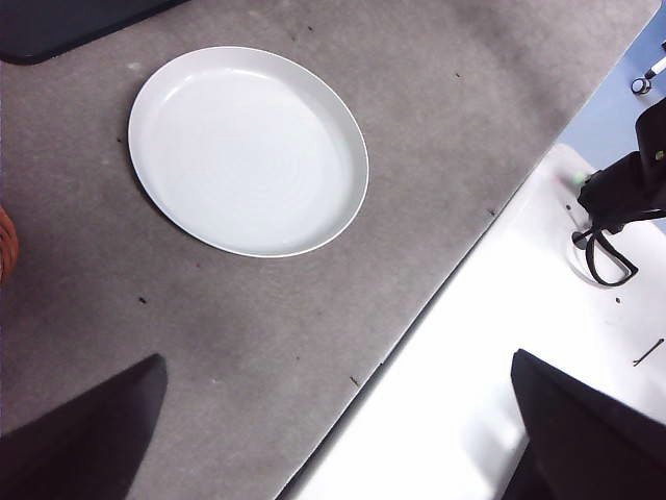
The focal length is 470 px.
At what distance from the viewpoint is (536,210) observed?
18.97 inches

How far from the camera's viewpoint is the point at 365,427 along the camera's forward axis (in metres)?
0.34

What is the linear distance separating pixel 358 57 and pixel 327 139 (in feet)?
0.37

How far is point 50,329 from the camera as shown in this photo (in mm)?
291

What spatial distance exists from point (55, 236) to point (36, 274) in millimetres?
27

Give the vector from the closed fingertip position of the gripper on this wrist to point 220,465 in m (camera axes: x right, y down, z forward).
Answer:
(-0.077, 0.105, 0.176)

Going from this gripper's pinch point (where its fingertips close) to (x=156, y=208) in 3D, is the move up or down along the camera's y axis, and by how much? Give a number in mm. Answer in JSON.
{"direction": "up", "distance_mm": 60}

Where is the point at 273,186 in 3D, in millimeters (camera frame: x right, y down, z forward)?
(-54, -51, 378)

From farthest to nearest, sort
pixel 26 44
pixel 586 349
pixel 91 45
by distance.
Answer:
pixel 586 349 > pixel 91 45 > pixel 26 44

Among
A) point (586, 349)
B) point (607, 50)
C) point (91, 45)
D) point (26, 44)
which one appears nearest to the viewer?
point (26, 44)

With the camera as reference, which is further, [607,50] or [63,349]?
[607,50]

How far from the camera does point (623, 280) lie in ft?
1.60

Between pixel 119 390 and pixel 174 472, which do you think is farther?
pixel 174 472

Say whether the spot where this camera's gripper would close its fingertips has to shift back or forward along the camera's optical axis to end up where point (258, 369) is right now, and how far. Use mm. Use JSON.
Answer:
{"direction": "forward", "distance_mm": 205}

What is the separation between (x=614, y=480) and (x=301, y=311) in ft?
0.93

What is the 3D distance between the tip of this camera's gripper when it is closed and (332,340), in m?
0.23

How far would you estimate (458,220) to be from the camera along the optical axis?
0.44m

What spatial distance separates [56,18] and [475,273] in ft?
1.30

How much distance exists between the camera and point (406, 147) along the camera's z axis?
17.76 inches

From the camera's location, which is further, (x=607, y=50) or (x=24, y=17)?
(x=607, y=50)

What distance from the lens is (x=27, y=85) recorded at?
338mm

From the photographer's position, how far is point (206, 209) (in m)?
0.35

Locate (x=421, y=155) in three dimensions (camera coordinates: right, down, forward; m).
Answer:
(0.078, -0.091, 0.454)

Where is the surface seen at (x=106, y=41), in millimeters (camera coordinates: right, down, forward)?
(-184, -165, 374)

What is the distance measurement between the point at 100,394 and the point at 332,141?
1.128ft

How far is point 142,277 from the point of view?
32.1 cm

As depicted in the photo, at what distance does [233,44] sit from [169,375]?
0.29 m
